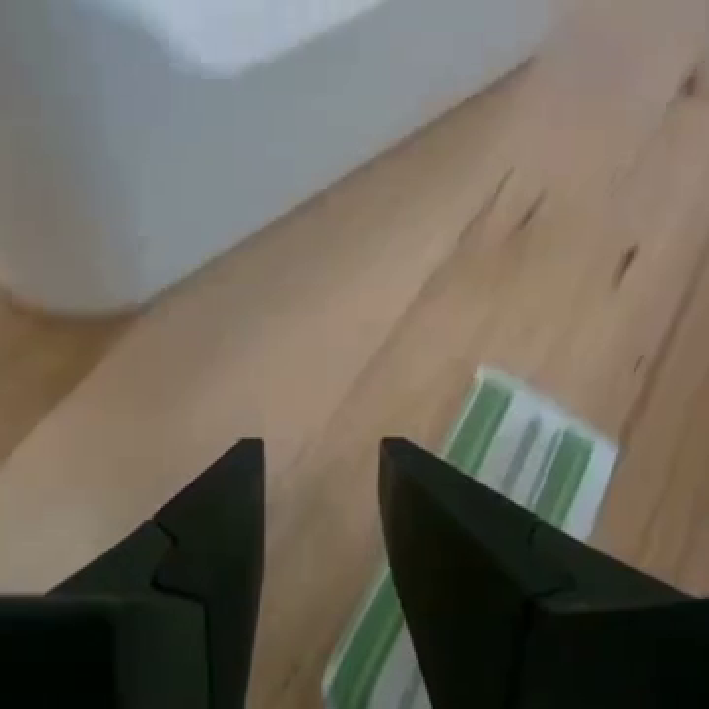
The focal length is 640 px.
finger-to-green-striped packet near x=520, y=444 gap (centimetres): 5.3
